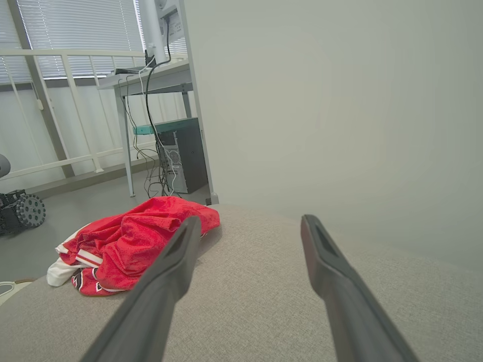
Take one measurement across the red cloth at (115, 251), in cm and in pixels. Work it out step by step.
True span: about 19.9 cm
Edges: (73, 283), (186, 200)
Apparent span = sqrt((186 - 73)^2 + (283 - 200)^2) = 140 px
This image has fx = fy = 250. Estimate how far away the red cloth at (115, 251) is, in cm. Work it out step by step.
Distance = focal length * true span / apparent span = 250 * 19.9 / 140 = 35.5 cm
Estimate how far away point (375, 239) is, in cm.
66.0
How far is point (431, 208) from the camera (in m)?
0.548
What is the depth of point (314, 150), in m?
0.687
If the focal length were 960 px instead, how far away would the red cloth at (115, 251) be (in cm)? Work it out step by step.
Distance = focal length * true span / apparent span = 960 * 19.9 / 140 = 136.5 cm
